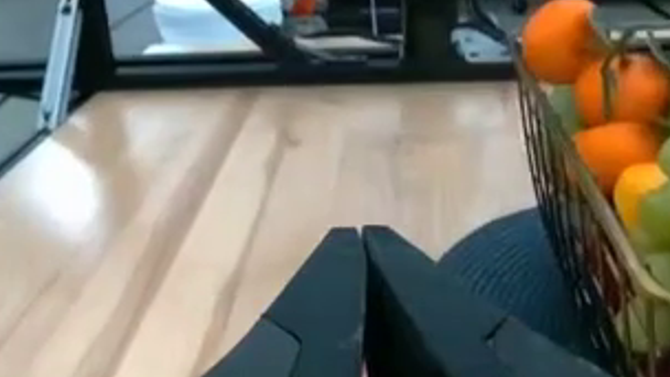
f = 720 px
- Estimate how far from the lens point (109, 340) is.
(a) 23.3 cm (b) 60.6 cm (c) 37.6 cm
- c
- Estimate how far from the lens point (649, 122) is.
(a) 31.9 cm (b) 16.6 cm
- a
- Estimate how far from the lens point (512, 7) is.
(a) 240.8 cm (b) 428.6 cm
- b
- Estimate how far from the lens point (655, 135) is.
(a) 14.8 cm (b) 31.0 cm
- b
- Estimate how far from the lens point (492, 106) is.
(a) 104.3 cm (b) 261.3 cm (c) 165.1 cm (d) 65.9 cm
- d
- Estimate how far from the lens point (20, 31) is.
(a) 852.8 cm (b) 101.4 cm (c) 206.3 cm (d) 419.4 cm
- d
